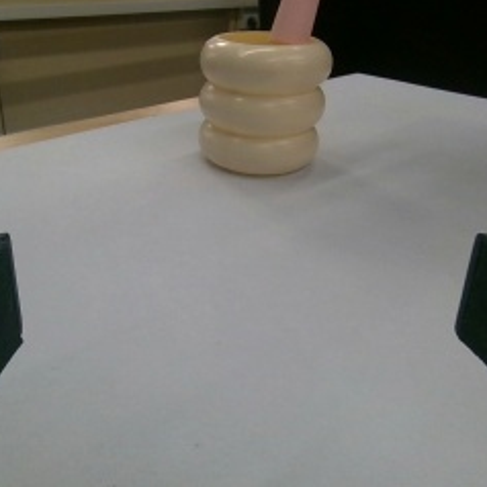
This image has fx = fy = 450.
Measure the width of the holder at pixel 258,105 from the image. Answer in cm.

9.9 cm

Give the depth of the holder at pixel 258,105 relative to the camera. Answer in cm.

33.6 cm

